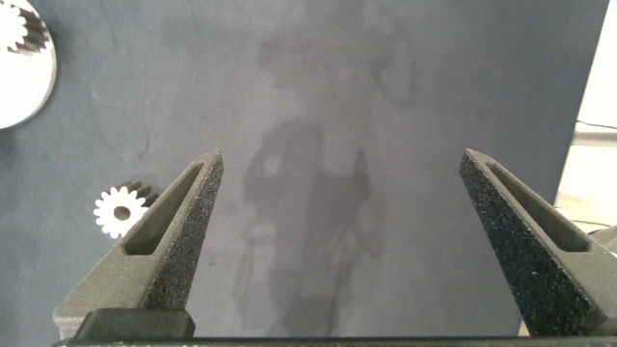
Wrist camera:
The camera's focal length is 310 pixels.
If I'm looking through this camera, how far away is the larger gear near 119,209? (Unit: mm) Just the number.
298
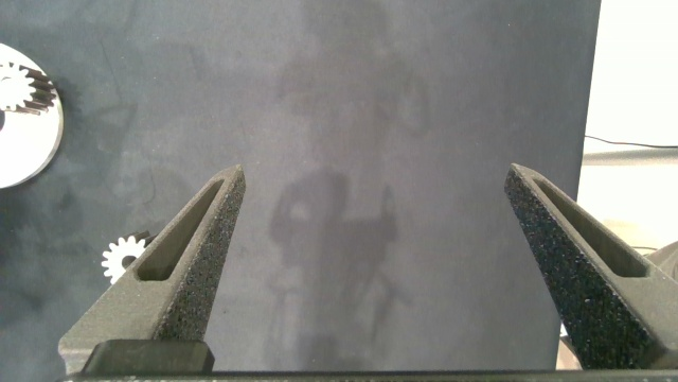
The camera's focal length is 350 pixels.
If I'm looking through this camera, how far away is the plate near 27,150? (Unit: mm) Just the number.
322
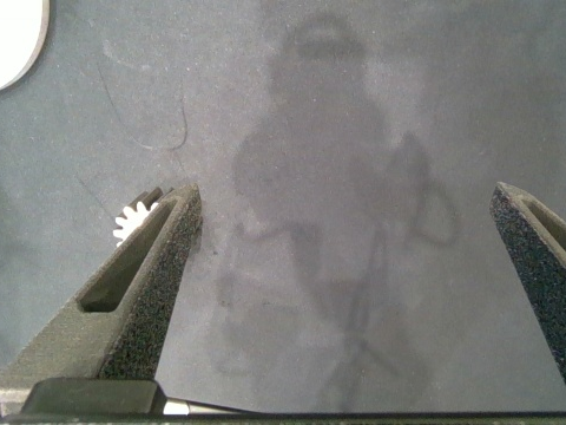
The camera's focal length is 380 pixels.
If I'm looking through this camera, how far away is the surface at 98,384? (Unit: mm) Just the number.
65
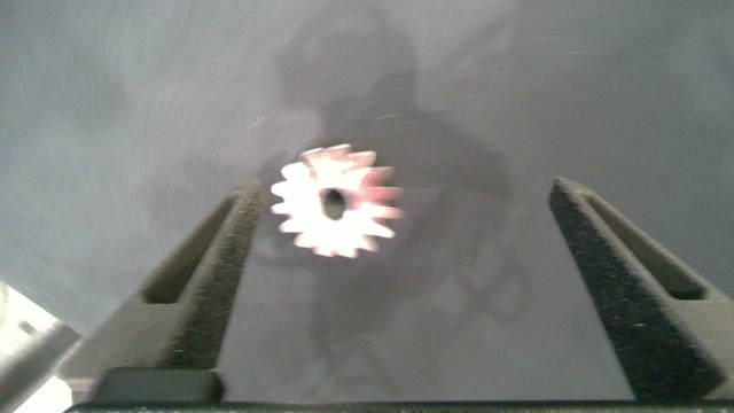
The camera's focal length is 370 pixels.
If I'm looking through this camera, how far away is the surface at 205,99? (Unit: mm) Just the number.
165
